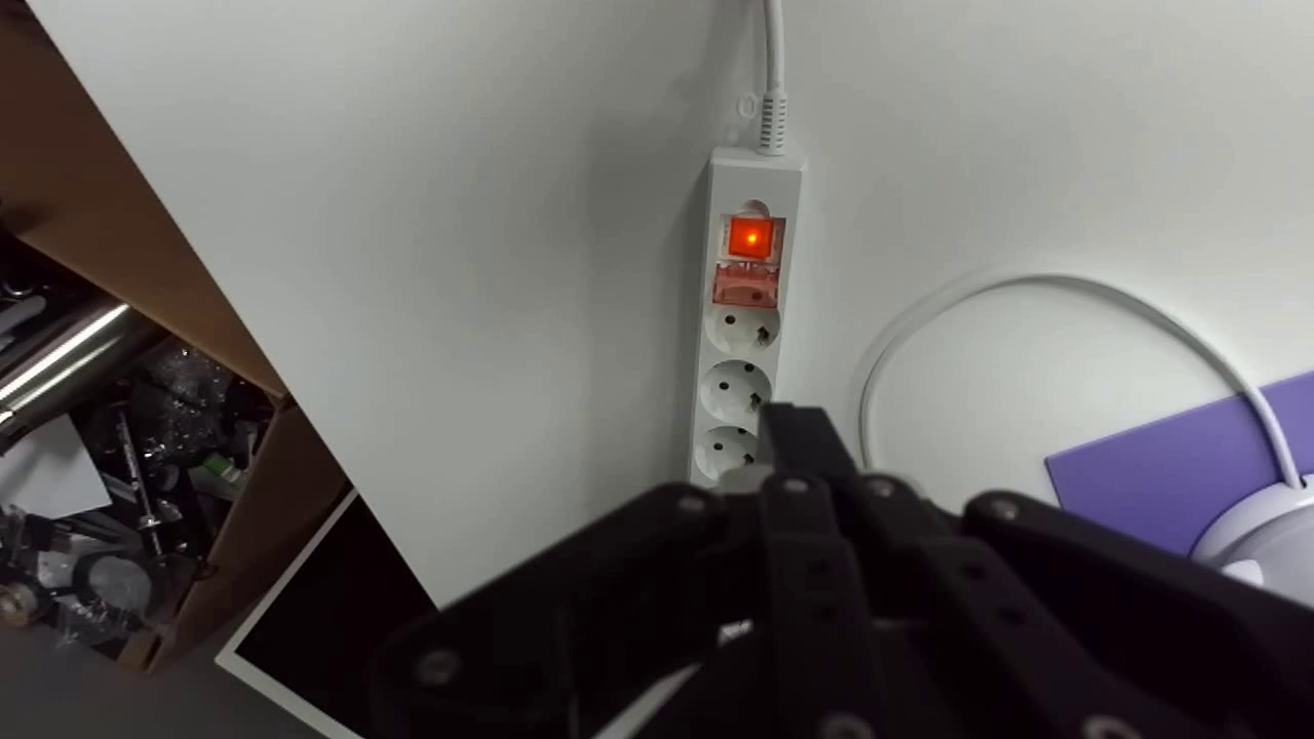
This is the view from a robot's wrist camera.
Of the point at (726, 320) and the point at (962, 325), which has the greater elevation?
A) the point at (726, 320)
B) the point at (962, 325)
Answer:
A)
